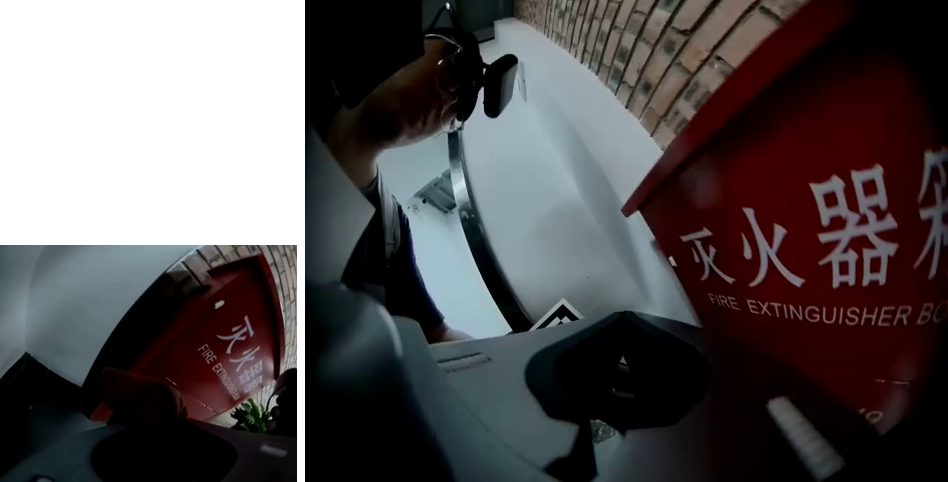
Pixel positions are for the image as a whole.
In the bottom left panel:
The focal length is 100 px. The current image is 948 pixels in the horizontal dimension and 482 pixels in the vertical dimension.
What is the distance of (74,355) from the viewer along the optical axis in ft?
0.633

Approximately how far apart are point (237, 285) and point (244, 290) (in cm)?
1.4

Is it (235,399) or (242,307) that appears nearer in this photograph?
(242,307)

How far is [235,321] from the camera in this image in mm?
111

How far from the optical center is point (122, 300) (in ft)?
0.435

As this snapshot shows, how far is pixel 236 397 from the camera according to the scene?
213 millimetres

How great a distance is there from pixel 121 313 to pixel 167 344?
0.273 feet

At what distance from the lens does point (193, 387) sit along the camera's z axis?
0.643 feet

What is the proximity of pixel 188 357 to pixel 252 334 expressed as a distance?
0.123 meters

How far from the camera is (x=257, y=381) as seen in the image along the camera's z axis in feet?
0.572

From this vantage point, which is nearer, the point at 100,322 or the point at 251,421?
the point at 100,322

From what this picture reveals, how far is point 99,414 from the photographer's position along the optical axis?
0.975ft

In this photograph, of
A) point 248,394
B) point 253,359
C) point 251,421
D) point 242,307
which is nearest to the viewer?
point 242,307

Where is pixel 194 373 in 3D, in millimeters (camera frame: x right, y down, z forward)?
(83, 18, 173)

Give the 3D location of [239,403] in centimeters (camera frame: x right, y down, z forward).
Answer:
(29.1, 13.2, 23.5)

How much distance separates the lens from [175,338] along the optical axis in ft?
0.454

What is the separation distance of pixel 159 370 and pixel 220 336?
114 millimetres

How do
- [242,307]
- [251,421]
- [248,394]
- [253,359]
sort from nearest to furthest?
[242,307] → [253,359] → [248,394] → [251,421]

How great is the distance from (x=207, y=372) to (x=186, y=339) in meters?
0.082

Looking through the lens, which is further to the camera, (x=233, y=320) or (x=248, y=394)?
(x=248, y=394)

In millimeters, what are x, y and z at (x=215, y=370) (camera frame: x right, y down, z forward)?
(126, 12, 165)

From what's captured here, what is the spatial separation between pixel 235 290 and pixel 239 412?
80.5 cm

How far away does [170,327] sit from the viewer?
0.140 meters
